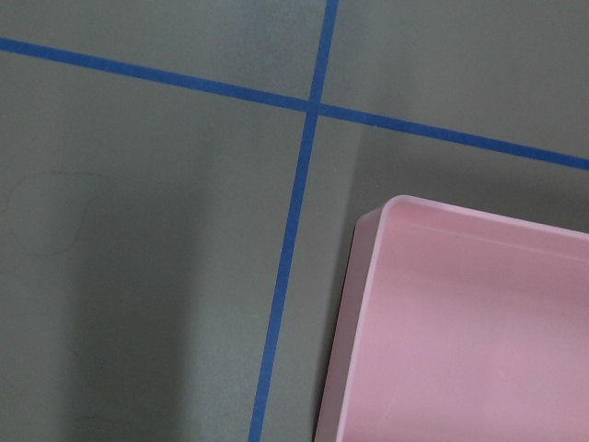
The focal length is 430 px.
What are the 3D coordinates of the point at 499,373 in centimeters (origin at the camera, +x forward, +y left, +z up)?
(37.3, -17.9, -13.5)

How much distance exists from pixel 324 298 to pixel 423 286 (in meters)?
0.09

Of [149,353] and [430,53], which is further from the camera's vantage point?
[430,53]

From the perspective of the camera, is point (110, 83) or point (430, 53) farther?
point (430, 53)

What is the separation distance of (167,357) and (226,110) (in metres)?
0.21

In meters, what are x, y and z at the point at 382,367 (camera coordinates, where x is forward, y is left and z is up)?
(0.363, -0.074, -0.126)

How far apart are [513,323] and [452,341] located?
0.06 metres

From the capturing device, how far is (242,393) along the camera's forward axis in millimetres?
356

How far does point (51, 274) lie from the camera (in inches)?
13.44

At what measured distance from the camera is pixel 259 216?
35.7 cm

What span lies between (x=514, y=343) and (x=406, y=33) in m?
0.29

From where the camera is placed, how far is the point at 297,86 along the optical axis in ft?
1.18

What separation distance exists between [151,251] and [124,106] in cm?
12.1

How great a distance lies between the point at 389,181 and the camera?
1.206ft

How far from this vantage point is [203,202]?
1.157ft

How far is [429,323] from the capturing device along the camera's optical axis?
14.45 inches

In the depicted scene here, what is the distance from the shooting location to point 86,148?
0.34 m

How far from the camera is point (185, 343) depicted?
0.35 meters

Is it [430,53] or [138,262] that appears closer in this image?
[138,262]

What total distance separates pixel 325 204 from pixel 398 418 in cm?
19.3

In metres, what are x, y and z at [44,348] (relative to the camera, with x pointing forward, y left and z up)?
(0.341, 0.202, -0.104)
